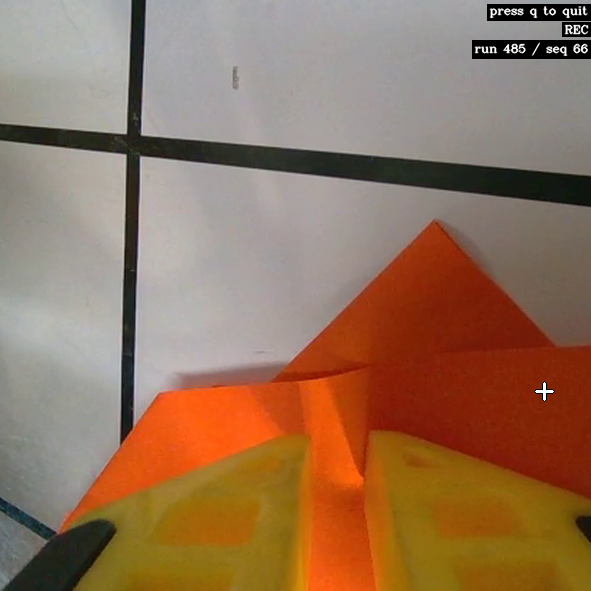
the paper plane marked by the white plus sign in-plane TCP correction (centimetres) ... right by 2.7 and up by 2.3
